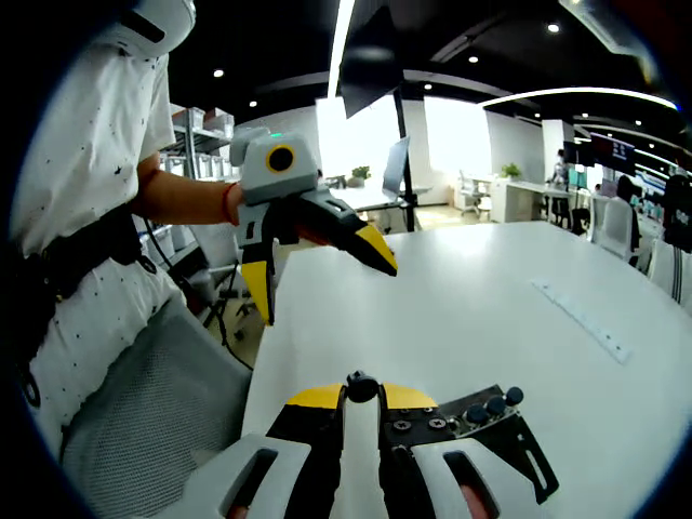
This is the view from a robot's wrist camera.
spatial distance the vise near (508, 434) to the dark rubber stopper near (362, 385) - 16.9 cm
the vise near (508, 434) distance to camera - 13.9 cm
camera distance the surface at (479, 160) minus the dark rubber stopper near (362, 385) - 405.9 cm
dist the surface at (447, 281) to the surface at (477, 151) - 518.9 cm
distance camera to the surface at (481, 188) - 376.1 cm
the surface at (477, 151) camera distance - 407.6 cm
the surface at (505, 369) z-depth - 24.7 cm
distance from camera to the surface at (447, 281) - 47.5 cm
